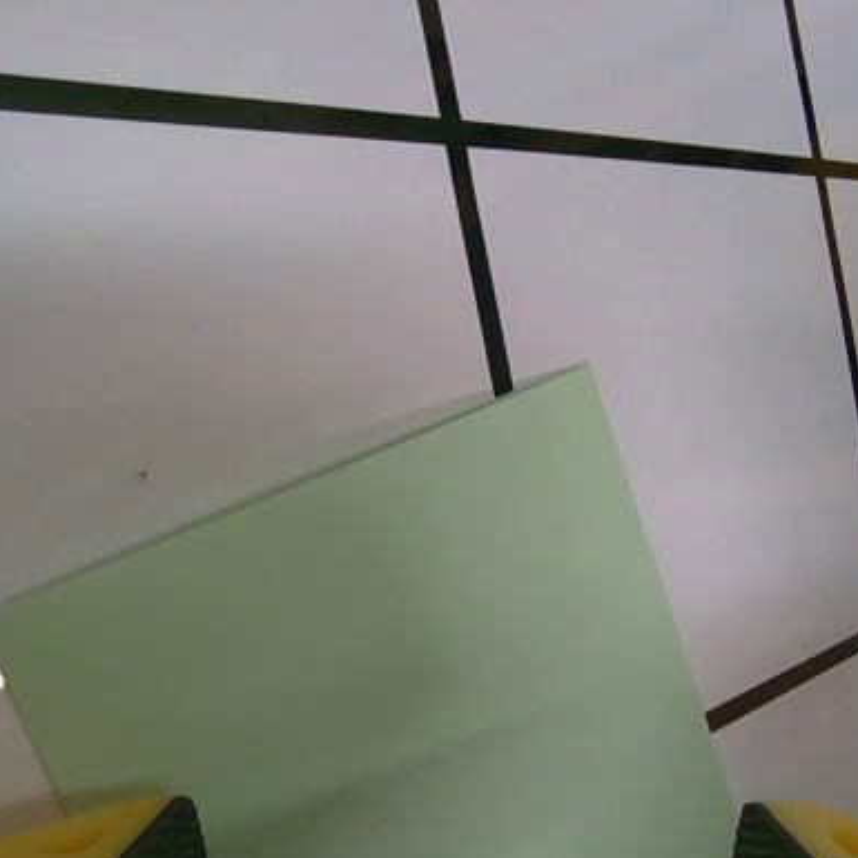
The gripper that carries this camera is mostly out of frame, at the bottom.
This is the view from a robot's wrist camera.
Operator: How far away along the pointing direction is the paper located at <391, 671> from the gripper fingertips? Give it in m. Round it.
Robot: Around 0.03 metres to go.
